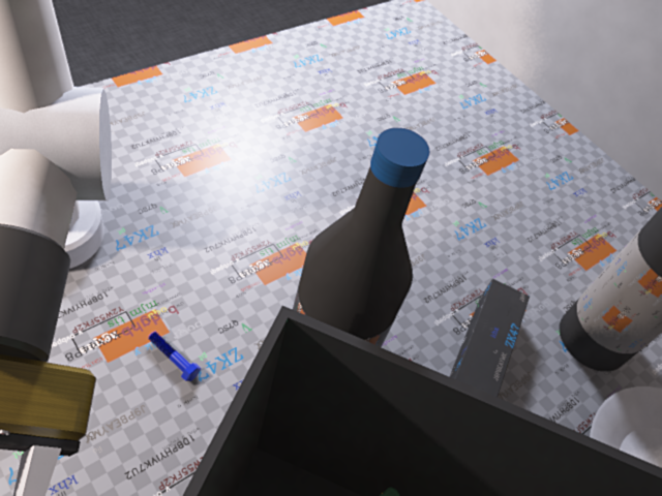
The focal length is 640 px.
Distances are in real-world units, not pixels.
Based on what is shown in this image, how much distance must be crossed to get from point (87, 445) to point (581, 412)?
450mm

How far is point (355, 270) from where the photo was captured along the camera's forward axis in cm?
40.4

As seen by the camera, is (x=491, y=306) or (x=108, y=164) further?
(x=491, y=306)

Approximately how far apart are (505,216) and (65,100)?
53.2 cm

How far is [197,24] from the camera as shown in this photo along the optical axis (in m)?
2.27

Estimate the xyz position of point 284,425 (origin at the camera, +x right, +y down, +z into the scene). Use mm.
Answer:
(-35, 133, 481)

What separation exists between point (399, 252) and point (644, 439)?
1.211ft

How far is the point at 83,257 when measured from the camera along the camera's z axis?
61.0cm

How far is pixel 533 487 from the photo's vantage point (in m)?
0.41

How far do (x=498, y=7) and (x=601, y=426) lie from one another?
59.7 cm

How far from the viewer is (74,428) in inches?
12.86

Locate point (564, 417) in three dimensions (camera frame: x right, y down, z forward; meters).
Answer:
(0.222, 0.162, 0.610)

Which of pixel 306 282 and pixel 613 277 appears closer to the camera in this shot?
pixel 306 282

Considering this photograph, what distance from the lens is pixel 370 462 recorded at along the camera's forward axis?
47.3 cm

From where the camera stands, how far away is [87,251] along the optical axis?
0.61 m

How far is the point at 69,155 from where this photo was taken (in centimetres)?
36.1

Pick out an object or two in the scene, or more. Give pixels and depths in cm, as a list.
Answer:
- bottle (367, 246): 39.4 cm
- bolt (175, 358): 56.4 cm

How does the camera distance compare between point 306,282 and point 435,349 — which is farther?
point 435,349
